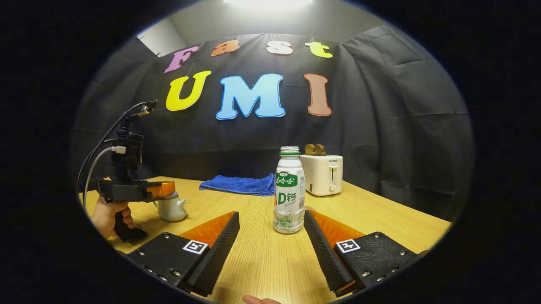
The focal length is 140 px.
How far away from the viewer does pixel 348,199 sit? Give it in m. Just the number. 0.362
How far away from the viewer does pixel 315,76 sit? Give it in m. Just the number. 0.584
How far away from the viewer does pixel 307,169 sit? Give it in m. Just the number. 0.454
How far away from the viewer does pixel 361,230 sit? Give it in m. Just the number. 0.190
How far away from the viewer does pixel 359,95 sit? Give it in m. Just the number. 0.558
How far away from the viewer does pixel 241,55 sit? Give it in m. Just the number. 0.567
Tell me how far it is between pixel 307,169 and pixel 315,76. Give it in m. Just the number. 0.566
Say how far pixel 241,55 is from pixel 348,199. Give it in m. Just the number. 0.954
